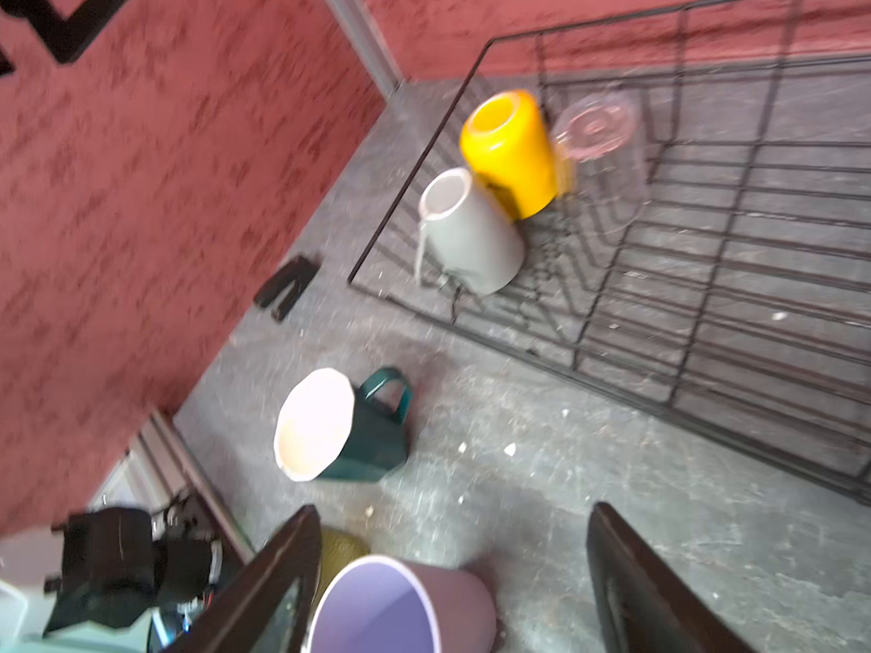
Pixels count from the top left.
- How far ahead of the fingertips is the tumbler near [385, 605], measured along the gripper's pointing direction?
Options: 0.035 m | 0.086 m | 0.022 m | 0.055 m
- 0.086 m
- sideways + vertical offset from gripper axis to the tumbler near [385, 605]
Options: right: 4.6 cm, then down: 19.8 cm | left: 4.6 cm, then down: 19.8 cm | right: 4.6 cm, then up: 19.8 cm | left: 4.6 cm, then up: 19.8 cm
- left: 4.6 cm, then down: 19.8 cm
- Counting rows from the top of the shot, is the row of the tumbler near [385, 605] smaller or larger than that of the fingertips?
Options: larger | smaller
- larger
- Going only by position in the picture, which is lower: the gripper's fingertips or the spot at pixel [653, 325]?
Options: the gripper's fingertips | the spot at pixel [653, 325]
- the gripper's fingertips
